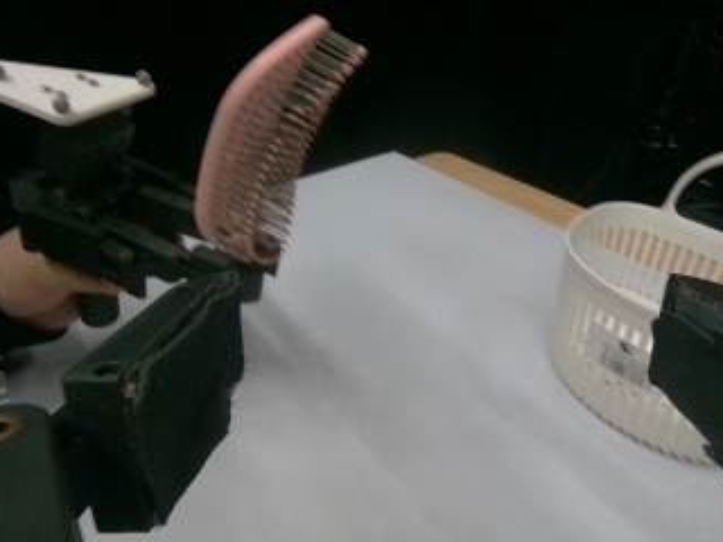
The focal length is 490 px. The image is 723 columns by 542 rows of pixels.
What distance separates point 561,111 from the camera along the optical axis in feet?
4.81

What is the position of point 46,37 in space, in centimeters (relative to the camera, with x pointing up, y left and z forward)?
(39.8, 53.3, 86.9)

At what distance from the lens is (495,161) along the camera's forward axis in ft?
5.54

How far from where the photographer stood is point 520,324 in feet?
1.28

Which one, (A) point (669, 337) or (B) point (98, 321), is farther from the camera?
(B) point (98, 321)

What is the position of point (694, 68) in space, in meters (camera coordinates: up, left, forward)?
(0.735, -1.209, 1.685)

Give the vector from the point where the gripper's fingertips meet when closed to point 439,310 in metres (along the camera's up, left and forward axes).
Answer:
(-0.027, -0.049, 0.301)

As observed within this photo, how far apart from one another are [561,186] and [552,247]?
122.1 cm

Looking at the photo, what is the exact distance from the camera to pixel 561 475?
0.28 m

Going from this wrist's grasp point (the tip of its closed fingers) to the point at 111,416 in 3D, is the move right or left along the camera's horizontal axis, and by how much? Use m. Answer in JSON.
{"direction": "left", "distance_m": 0.048}

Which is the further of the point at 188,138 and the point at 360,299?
the point at 188,138

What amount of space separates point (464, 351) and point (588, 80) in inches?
51.53

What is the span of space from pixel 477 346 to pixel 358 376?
95 millimetres

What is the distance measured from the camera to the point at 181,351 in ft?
0.24

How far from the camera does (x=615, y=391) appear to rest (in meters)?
0.28

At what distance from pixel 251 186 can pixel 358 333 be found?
0.645 ft

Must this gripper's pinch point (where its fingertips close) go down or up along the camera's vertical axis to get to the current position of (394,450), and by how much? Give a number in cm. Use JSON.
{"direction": "down", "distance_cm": 10.4}

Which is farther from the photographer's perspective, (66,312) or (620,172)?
(620,172)

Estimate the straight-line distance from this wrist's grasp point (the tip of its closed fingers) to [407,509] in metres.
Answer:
0.20

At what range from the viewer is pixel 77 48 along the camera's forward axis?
35.63 inches

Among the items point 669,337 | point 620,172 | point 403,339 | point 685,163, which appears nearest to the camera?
point 669,337

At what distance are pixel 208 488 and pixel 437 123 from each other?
57.72 inches

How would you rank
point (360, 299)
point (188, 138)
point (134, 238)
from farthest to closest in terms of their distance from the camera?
point (188, 138)
point (360, 299)
point (134, 238)

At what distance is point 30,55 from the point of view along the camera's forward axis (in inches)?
34.06

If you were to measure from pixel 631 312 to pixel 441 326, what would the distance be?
0.540 feet

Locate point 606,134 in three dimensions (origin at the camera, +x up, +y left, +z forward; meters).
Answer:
(0.409, -0.733, 1.413)

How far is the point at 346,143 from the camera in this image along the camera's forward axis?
4.700 ft
